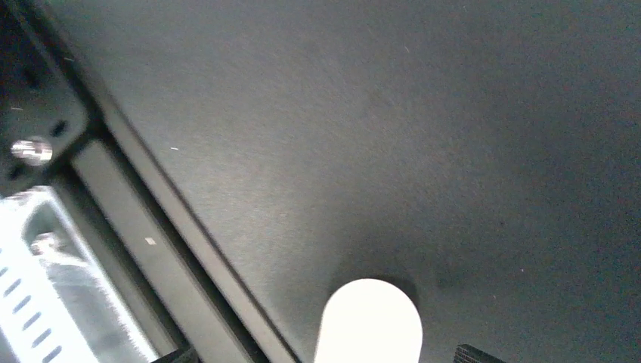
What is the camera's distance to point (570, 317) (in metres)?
0.126

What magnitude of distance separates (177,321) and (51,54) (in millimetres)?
154

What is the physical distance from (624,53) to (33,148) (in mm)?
272

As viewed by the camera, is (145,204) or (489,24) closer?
(489,24)

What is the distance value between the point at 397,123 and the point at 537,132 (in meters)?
0.055

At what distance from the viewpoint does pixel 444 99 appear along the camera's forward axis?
0.455 ft

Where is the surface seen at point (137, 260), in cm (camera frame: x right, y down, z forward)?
(-8.9, 3.9, 16.3)

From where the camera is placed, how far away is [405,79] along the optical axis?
14.2 cm

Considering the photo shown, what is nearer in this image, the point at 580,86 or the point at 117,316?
the point at 580,86

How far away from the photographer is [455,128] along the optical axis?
13.7 centimetres

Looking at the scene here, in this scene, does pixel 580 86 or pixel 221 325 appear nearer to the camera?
pixel 580 86

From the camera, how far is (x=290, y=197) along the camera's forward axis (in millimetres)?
149

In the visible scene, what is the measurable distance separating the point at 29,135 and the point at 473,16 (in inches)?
8.80

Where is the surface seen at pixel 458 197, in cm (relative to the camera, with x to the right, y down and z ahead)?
(5.9, 0.6, 13.6)

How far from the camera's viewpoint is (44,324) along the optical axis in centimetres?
17.0

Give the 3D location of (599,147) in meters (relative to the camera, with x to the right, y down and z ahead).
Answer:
(0.111, -0.014, 0.127)

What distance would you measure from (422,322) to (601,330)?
6.5 centimetres

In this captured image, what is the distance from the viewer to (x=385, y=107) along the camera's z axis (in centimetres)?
14.3

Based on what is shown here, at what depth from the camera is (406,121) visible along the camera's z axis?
0.463 ft

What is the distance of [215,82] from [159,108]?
3.3cm

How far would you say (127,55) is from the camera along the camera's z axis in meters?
0.170
